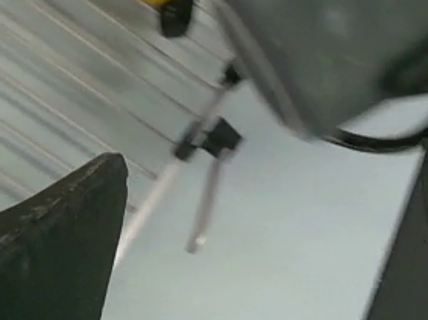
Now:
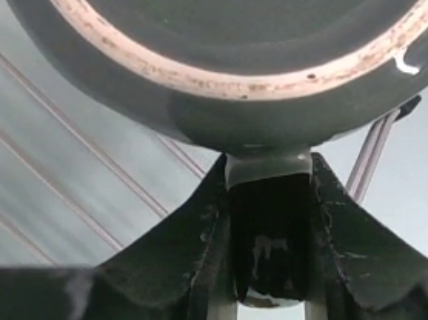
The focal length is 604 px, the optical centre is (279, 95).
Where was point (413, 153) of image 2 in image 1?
[257, 188]
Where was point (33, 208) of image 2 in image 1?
out of view
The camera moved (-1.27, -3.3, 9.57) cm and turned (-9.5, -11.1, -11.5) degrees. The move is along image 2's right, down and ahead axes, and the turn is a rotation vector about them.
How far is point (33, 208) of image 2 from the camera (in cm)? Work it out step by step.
Same point in image 1: out of view, so can't triangulate
Estimated depth ≈ 28.6 cm
